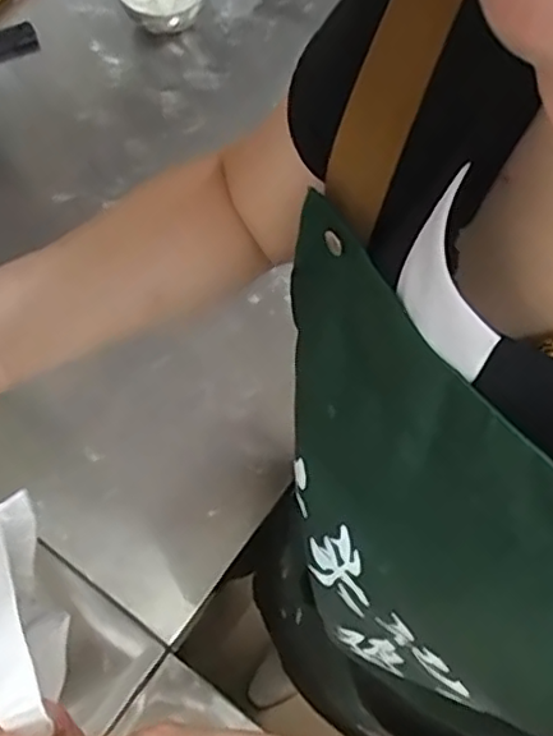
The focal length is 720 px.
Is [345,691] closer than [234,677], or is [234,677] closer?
[345,691]

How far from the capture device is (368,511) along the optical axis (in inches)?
12.73

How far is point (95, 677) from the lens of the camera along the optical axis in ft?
1.978

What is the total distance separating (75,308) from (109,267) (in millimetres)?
30

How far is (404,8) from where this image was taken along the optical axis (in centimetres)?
27.3

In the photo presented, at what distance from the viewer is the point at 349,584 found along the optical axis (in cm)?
34.4

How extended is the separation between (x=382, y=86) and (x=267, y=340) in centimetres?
43.9

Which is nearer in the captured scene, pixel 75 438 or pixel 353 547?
pixel 353 547

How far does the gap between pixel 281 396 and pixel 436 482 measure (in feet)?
1.351

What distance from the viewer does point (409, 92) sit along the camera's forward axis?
27.9 cm

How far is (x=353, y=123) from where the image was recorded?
0.297 meters

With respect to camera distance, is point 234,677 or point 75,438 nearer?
point 75,438

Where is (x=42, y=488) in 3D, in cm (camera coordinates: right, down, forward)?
(-20.7, 10.7, 64.0)

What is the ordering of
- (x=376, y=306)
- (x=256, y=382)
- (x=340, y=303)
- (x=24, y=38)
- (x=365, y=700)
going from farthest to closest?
(x=24, y=38), (x=256, y=382), (x=365, y=700), (x=340, y=303), (x=376, y=306)

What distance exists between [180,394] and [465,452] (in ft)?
1.521

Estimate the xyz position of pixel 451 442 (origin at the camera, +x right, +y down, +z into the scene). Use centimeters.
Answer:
(6.4, 2.7, 26.6)

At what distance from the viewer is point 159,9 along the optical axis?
2.861ft

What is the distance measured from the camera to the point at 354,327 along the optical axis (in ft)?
1.017

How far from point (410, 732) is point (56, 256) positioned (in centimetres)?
37.6

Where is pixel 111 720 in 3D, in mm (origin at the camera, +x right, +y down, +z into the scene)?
(-127, 272, 562)

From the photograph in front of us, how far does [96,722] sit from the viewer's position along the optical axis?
0.563 meters

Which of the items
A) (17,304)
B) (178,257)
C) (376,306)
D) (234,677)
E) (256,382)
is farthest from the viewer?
(234,677)

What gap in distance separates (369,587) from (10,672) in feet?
0.547
